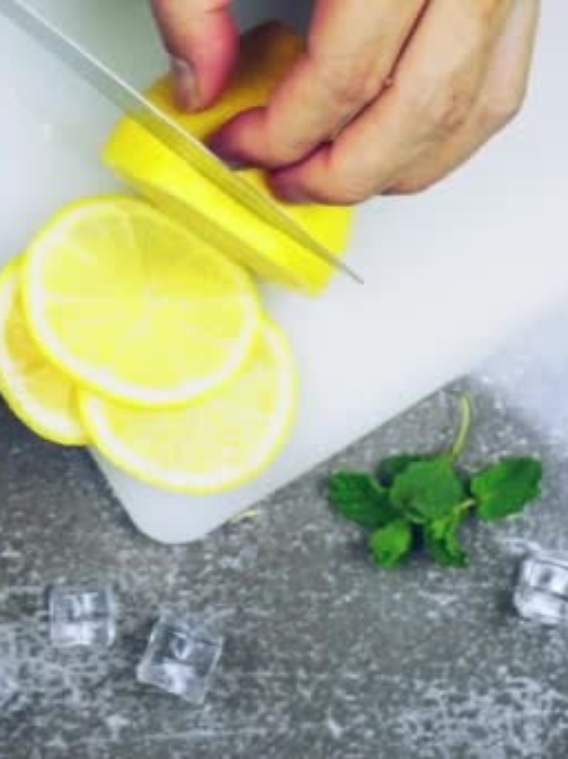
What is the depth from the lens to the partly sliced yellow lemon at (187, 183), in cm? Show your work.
Opposite edges: (117, 123), (335, 272)
Actual size across the view ≈ 6.4 cm
Size in pixels = √((335 - 117)² + (272 - 123)²) = 264 px
Focal length ≈ 1910 px
Depth = focal length × actual size / size in pixels = 1910 × 6.4 / 264 = 46.3 cm
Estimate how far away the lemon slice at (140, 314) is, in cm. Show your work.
Opposite edges: (31, 239), (233, 375)
Actual size across the view ≈ 6.1 cm
Size in pixels = √((233 - 31)² + (375 - 239)²) = 244 px
Depth = focal length × actual size / size in pixels = 1910 × 6.1 / 244 = 47.8 cm
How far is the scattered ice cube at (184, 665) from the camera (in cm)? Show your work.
Opposite edges: (189, 622), (161, 691)
Actual size across the view ≈ 2.0 cm
Size in pixels = √((189 - 161)² + (691 - 622)²) = 74 px
Depth = focal length × actual size / size in pixels = 1910 × 2.0 / 74 = 51.6 cm
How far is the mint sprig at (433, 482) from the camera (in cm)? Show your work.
Opposite edges: (380, 566), (522, 455)
Actual size across the view ≈ 4.9 cm
Size in pixels = √((522 - 380)² + (566 - 455)²) = 180 px
Depth = focal length × actual size / size in pixels = 1910 × 4.9 / 180 = 52.0 cm
